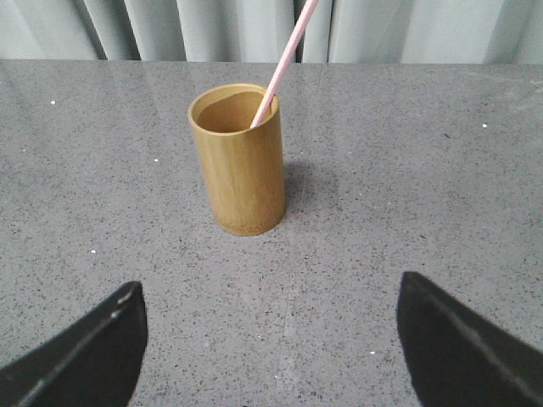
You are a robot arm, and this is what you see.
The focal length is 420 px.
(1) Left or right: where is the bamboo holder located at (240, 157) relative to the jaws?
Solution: I'm going with left.
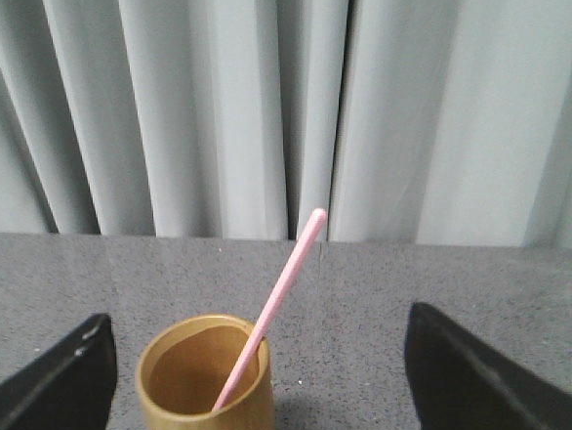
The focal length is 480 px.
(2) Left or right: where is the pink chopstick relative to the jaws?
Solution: I'm going with right.
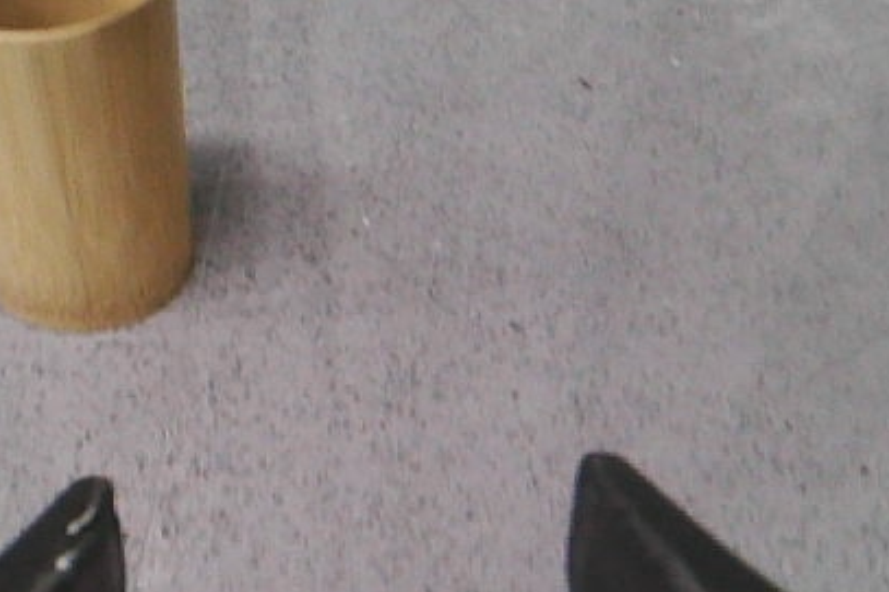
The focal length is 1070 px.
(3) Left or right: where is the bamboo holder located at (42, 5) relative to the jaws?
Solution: I'm going with left.
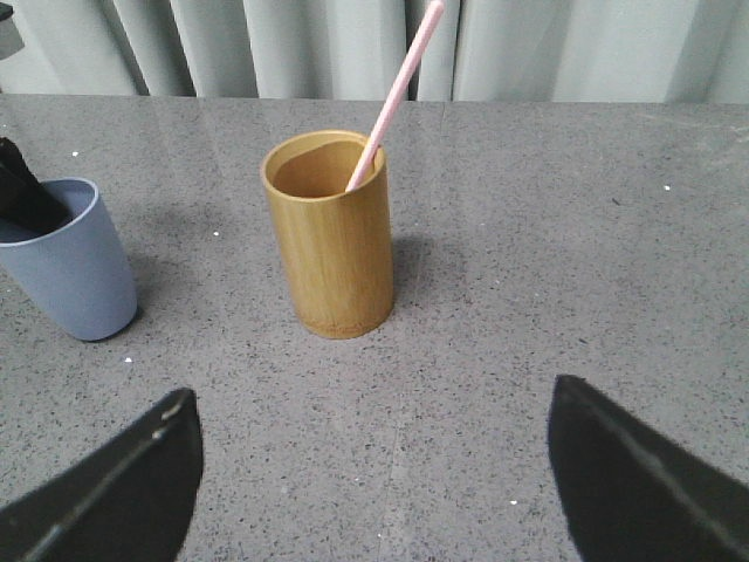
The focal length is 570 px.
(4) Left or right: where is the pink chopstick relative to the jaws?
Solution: I'm going with right.
